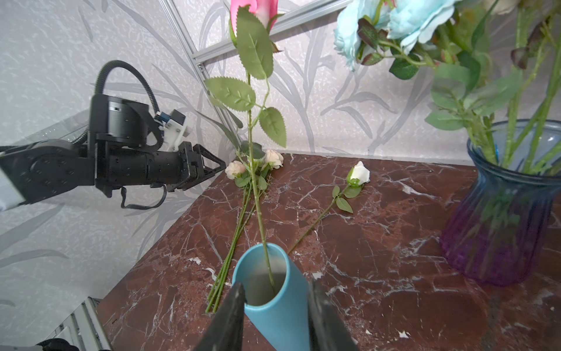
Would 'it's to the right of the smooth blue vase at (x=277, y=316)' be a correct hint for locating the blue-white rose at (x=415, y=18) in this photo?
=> yes
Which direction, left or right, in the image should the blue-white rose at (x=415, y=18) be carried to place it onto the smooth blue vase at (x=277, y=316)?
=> left
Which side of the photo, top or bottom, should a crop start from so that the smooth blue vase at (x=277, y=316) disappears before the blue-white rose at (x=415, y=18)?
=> bottom
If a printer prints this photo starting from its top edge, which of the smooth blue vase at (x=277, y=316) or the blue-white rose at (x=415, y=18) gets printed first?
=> the blue-white rose
